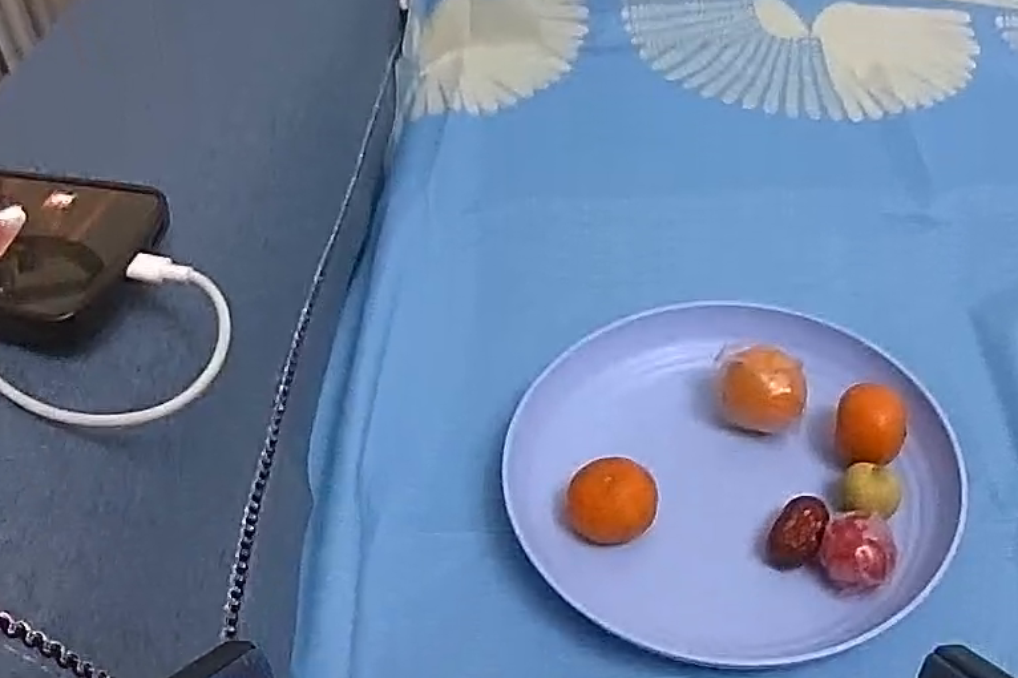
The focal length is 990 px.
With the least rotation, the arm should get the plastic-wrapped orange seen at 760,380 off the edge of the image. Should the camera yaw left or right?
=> Left
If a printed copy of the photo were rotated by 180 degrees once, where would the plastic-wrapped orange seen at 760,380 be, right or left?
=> Left
